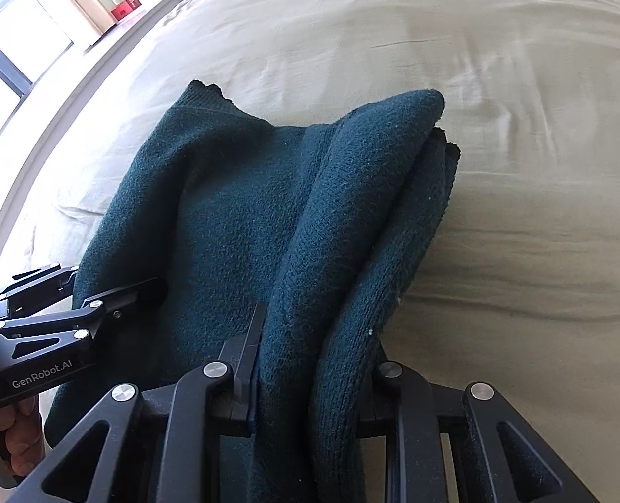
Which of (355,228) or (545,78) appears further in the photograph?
(545,78)

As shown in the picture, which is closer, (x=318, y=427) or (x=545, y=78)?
(x=318, y=427)

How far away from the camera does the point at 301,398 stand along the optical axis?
79mm

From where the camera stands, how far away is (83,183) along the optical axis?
35.1 cm

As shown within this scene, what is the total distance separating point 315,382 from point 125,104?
1.768ft

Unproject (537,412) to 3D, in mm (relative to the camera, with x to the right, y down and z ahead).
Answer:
(119, 88, 112)

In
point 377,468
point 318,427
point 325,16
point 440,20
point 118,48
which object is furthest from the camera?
point 118,48

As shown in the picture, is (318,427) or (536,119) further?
(536,119)

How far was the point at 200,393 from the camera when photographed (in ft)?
0.218

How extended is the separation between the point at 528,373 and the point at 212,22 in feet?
2.239

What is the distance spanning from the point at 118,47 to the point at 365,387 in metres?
1.738

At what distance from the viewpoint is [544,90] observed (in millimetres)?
176

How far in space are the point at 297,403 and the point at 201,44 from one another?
0.540 m

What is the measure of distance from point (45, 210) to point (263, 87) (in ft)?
1.425

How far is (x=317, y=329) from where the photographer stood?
8.4cm

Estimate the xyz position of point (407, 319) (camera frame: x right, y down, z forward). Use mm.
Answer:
(53, 37, 157)

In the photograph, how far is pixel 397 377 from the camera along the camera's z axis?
75 millimetres

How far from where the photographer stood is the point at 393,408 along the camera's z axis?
0.225ft

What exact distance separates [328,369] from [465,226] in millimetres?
130

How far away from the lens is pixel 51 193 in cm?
39.7

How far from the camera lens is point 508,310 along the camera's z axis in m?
0.139

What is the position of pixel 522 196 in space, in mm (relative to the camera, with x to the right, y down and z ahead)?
(134, -32, 157)

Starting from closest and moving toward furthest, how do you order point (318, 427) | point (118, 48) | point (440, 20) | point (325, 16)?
point (318, 427) < point (440, 20) < point (325, 16) < point (118, 48)
